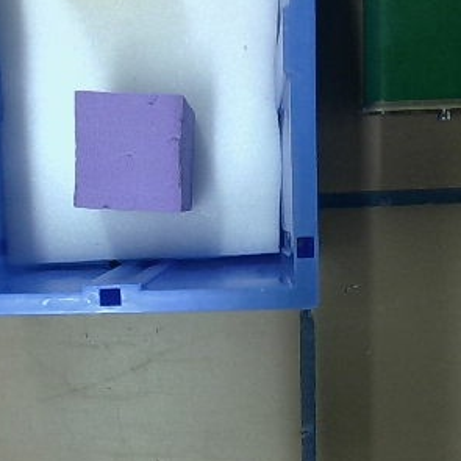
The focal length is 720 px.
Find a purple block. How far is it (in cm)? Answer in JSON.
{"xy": [132, 152], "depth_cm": 37.8}
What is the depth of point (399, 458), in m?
0.49
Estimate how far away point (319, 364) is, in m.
0.49
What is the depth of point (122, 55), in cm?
42.9
